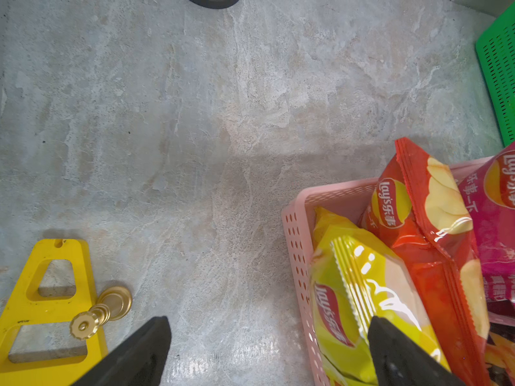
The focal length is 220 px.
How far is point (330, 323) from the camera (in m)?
0.140
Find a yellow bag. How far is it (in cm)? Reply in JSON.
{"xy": [363, 287], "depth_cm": 12.9}
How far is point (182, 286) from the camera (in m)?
0.244
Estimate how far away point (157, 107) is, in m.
0.263
